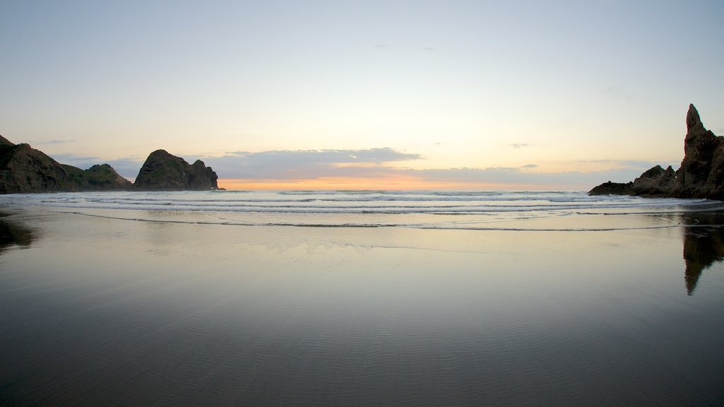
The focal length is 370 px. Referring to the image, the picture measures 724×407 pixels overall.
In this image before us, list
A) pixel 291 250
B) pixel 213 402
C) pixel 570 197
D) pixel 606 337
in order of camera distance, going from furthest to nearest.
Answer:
pixel 570 197 > pixel 291 250 > pixel 606 337 > pixel 213 402

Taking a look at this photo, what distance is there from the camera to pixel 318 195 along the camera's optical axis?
44.3 metres

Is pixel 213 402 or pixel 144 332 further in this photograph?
pixel 144 332

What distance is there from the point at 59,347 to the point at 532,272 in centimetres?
629

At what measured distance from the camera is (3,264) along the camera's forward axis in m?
6.89

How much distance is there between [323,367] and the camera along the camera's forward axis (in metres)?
2.84

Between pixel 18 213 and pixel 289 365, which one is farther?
pixel 18 213

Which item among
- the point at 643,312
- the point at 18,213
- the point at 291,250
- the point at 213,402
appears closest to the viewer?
the point at 213,402

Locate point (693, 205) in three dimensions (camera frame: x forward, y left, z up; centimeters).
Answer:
(2689, -2430, -13)

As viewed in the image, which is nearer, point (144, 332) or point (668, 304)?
point (144, 332)

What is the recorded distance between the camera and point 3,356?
3.04 metres

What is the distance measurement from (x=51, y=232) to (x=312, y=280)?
10.7m

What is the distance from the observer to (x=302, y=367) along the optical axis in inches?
111

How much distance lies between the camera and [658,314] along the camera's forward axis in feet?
13.7

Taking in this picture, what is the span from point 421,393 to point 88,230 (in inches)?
520

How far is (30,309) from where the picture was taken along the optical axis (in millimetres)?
4301

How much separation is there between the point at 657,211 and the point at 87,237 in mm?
26635

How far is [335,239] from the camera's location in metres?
9.95

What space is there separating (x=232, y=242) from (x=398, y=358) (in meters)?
7.53

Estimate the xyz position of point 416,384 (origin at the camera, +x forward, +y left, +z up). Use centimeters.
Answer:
(260, -38, -128)

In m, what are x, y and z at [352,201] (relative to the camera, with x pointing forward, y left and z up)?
(30.34, 0.79, 0.15)

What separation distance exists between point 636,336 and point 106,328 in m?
5.23

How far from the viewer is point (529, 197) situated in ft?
129
